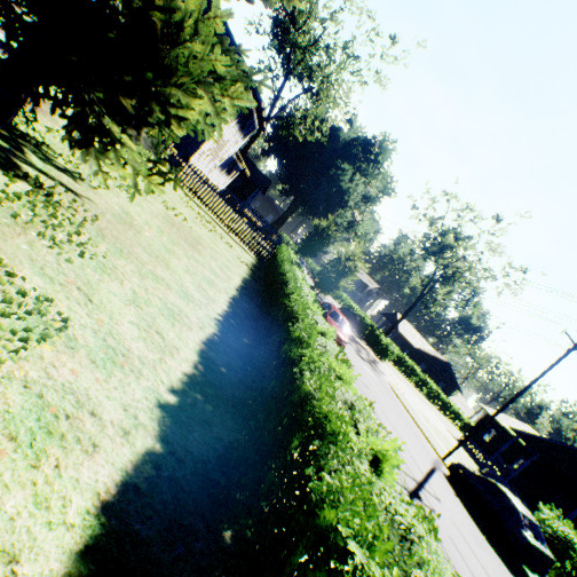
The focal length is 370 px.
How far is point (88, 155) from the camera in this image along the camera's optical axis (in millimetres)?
7776

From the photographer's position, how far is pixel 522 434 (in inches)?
1213

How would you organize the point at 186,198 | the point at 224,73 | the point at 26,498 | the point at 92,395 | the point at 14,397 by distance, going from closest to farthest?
the point at 26,498 < the point at 14,397 < the point at 92,395 < the point at 224,73 < the point at 186,198

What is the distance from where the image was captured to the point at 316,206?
6432 cm

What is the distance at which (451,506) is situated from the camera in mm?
12804

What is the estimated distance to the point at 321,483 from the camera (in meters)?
2.86

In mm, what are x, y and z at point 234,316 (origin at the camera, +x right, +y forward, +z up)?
(-1545, 10359, -814)

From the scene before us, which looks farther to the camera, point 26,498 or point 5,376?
point 5,376

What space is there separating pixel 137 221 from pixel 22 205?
4.40 m

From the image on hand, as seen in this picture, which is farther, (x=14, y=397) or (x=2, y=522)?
(x=14, y=397)

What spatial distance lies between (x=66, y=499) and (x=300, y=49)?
4910cm

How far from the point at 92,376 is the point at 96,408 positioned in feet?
1.54

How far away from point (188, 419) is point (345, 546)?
302 centimetres

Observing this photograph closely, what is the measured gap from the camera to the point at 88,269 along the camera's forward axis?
6015 millimetres

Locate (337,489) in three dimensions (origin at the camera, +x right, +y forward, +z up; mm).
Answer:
(359, 2662, -1489)

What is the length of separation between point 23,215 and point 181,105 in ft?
12.8

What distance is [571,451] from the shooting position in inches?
1057

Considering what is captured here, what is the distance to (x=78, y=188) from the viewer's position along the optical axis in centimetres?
868

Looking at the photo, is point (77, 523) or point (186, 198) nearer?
point (77, 523)

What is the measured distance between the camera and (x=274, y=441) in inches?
161

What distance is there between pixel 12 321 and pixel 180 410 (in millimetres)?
2233

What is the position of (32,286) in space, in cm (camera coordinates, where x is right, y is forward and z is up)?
(-311, 443, 1)

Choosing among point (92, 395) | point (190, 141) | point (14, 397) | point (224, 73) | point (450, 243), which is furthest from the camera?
point (450, 243)
